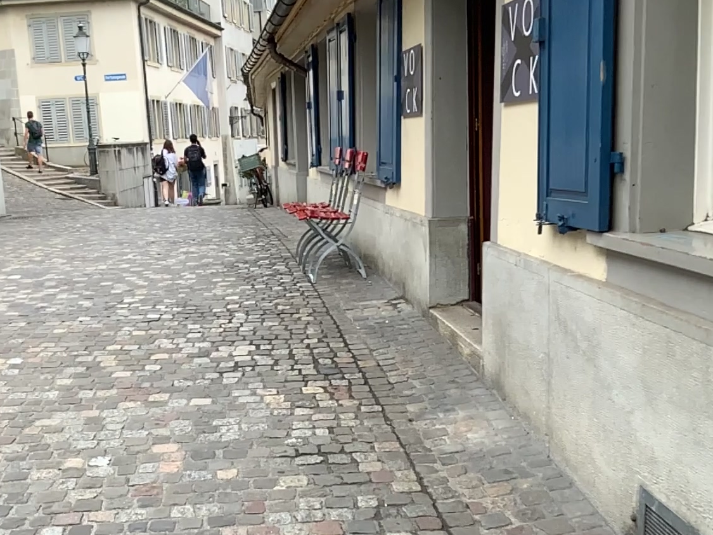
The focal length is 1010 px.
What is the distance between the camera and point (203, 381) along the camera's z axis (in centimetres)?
478

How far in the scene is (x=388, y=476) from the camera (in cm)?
358

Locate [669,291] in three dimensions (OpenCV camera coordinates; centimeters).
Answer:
(81, 7, 268)

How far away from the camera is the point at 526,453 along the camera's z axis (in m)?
3.70

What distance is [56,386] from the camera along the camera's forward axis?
15.4ft

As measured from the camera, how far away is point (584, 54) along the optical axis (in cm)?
319

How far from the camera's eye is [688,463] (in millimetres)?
2554

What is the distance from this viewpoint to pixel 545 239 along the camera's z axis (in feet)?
11.6

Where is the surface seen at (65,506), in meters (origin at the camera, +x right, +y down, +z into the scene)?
(-0.99, 0.81, 3.37)

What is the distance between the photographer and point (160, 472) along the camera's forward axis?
12.0ft

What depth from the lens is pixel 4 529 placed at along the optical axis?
318cm

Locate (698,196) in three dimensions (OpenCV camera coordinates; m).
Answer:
(1.00, -0.20, 3.07)
